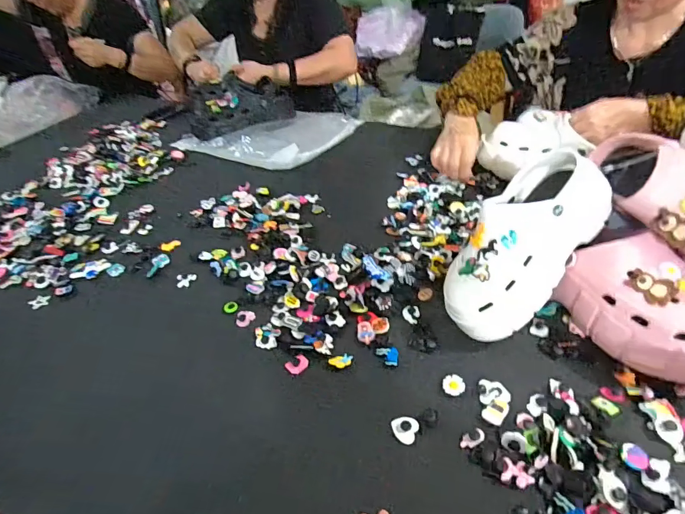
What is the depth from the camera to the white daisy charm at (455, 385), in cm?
46.8
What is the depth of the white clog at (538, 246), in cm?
49.5
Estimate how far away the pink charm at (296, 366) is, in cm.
50.9
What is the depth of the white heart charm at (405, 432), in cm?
43.4
